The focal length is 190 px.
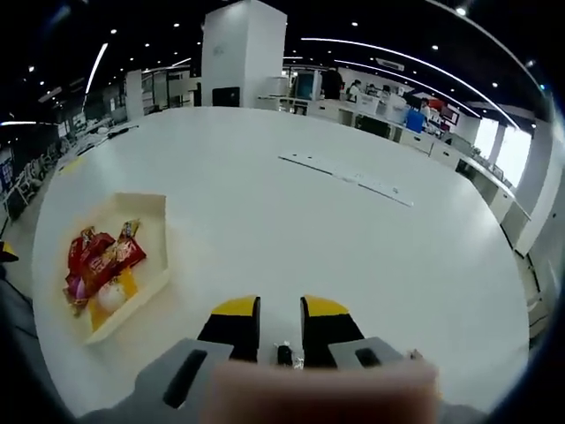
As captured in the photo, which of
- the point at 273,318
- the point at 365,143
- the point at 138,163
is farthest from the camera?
the point at 365,143

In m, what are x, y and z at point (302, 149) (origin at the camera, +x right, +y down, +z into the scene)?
(0.055, -0.161, 0.442)

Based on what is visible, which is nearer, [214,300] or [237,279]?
[214,300]

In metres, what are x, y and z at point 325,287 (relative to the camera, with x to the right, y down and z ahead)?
(0.043, 0.069, 0.164)

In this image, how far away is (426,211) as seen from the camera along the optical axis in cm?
28.2

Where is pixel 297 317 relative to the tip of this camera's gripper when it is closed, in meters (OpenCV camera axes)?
(0.004, 0.031, 0.012)

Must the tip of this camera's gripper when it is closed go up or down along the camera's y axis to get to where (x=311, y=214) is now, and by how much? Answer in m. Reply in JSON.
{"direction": "up", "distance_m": 0.056}

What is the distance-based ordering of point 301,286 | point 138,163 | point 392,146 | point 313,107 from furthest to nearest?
point 313,107 > point 392,146 > point 138,163 > point 301,286

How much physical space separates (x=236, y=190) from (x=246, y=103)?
9.142ft

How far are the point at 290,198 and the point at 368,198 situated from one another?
0.452 ft

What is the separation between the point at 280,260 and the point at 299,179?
176mm

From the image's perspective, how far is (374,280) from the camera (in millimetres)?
170

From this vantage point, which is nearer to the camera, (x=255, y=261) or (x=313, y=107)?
(x=255, y=261)

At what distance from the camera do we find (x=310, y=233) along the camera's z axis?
221mm

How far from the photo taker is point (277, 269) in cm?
17.8

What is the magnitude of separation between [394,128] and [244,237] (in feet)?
10.626

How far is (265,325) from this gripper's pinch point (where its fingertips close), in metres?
0.042

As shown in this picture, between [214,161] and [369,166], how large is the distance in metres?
0.359

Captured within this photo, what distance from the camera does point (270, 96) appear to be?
2.226 m

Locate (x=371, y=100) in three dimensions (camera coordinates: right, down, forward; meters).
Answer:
(1.024, -1.292, 1.635)

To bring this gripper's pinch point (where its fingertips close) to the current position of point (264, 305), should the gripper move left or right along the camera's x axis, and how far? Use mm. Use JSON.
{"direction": "left", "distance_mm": 25}

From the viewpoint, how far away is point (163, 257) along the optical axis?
163 mm

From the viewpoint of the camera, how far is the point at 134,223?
0.188m

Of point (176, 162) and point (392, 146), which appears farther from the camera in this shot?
point (392, 146)

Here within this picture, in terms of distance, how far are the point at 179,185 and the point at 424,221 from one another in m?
0.432

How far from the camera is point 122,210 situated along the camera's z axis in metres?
0.205

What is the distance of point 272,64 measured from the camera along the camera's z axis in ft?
7.971
